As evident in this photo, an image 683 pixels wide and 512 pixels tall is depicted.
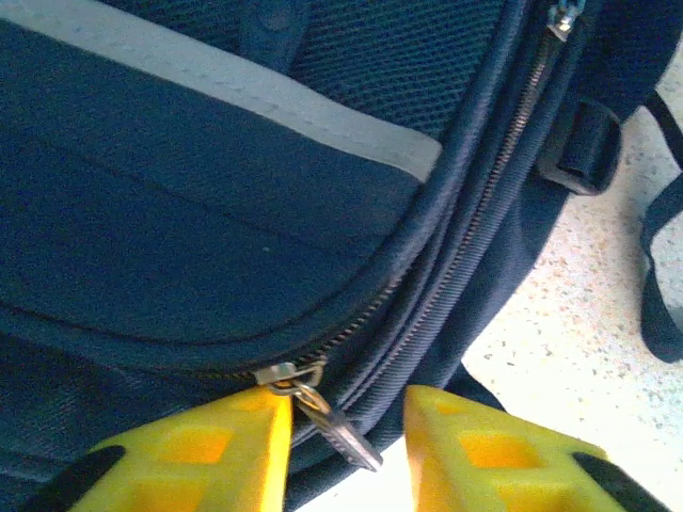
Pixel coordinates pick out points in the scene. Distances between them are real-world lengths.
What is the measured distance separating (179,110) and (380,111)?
1.57 inches

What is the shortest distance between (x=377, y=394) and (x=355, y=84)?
0.246 ft

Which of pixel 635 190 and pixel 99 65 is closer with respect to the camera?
pixel 99 65

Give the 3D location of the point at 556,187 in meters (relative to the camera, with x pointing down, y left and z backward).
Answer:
(-0.025, -0.080, -0.153)

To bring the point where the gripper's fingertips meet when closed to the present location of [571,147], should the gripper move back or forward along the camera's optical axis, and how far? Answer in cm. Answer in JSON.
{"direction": "forward", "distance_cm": 5.4}

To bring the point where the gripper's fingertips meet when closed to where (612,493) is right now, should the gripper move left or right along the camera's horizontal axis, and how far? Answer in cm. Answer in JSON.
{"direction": "right", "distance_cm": 3.4}

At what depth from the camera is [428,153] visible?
3.28 inches

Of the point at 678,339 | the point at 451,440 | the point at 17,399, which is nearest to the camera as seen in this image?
the point at 451,440

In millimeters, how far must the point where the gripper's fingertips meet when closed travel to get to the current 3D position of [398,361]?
21

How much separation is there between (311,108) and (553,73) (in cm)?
9.5

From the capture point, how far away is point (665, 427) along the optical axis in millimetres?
208

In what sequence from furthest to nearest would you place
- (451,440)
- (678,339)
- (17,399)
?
(678,339) > (17,399) > (451,440)

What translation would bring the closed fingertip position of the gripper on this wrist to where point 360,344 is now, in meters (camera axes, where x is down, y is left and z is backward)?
(-0.013, -0.003, -0.005)

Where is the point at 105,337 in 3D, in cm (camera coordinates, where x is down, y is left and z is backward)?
(1.5, 4.3, -7.5)

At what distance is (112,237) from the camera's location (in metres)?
0.080

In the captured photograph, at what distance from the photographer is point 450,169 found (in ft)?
0.275

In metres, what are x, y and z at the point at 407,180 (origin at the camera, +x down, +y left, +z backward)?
(-0.015, -0.013, -0.081)

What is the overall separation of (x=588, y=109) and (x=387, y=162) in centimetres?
10.9

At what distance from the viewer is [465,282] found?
11.8 cm

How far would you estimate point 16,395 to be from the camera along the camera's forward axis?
90 millimetres

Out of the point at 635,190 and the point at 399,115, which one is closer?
the point at 399,115

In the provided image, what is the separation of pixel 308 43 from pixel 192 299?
0.058 metres

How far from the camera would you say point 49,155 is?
0.080 meters

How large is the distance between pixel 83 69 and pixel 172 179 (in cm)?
2.7

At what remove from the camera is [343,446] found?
0.088 metres

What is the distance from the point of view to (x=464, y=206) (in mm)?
110
